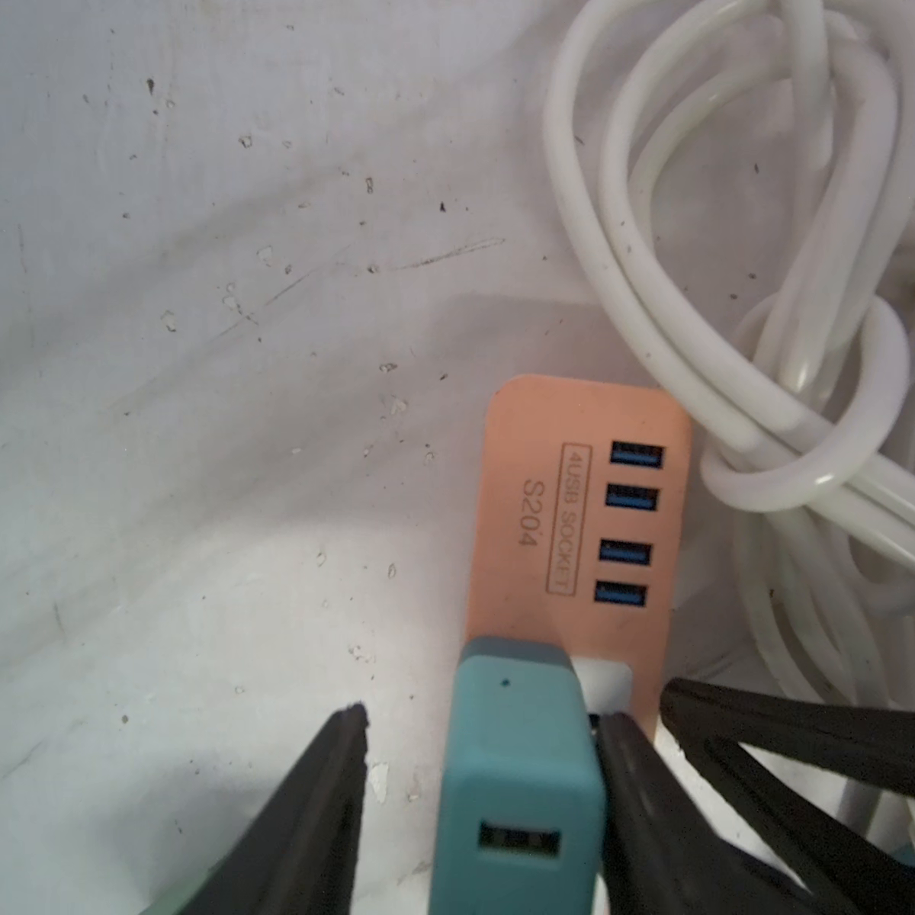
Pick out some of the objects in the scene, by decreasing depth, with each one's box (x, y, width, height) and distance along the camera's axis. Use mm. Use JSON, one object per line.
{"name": "orange USB socket panel", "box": [466, 375, 226, 358], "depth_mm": 120}
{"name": "green object", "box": [430, 637, 176, 278], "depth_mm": 77}

